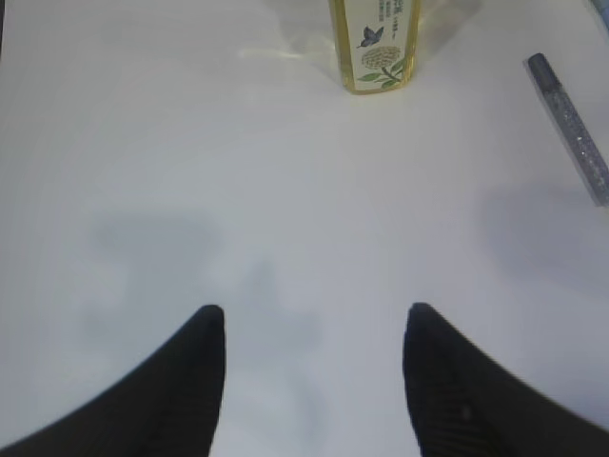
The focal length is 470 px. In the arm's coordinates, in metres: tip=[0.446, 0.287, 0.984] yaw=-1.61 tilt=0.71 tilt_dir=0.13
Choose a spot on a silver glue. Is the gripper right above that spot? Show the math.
Silver glue: at (571, 129)
Where the gripper would land: (353, 360)
Offset right in the image ≈ 0.166 m
Offset up in the image ≈ 0.167 m
Image right, in the arm's axes = (cos(yaw), sin(yaw)) = (cos(-1.61), sin(-1.61)) = (-0.039, -0.999)
Image up, in the arm's axes = (-sin(yaw), cos(yaw)) = (0.999, -0.039)
Move = offset right × image right + offset up × image up = 0.166 × (-0.039, -0.999) + 0.167 × (0.999, -0.039) = (0.160, -0.172) m
New position = tip + move = (0.446, 0.287) + (0.160, -0.172) = (0.606, 0.115) m
Length of the move = √(0.160² + (-0.172)²) = 0.235 m
Lined up (within 0.02 m)? 0.235 ≥ 0.02, so no
